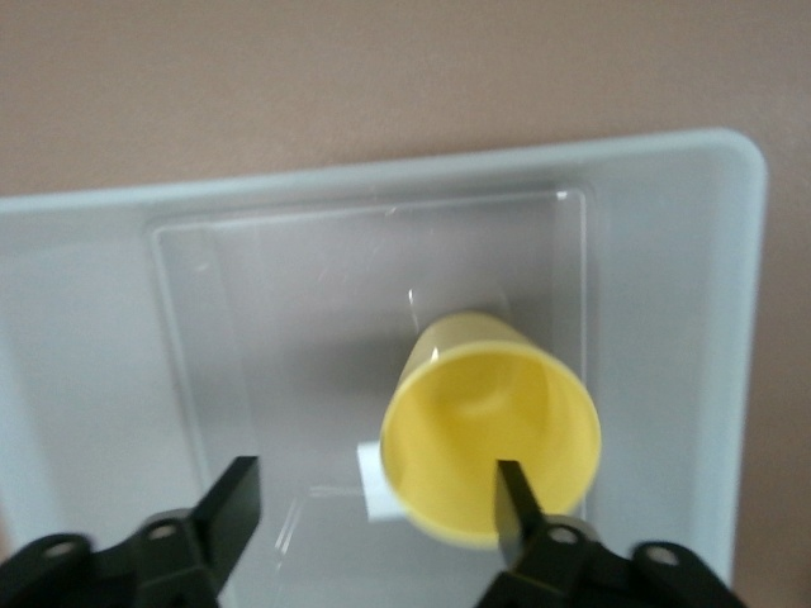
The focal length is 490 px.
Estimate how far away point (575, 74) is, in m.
0.217
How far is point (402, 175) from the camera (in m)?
0.228
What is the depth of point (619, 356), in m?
0.248
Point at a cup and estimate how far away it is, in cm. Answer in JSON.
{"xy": [488, 424], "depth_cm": 24.2}
